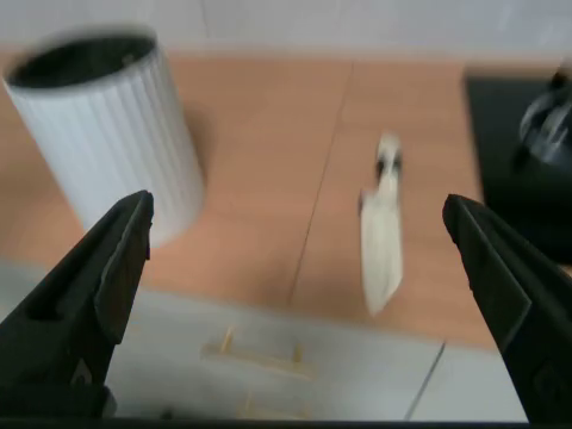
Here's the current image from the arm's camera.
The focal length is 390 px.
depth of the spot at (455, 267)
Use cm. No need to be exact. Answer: 40 centimeters
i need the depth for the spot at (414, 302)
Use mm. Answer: 381 millimeters
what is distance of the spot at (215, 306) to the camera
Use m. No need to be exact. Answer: 0.40 meters
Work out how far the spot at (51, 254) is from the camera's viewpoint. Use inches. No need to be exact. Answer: 18 inches
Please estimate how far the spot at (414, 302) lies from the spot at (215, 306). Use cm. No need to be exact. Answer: 20 centimeters
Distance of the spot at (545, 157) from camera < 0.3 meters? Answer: no
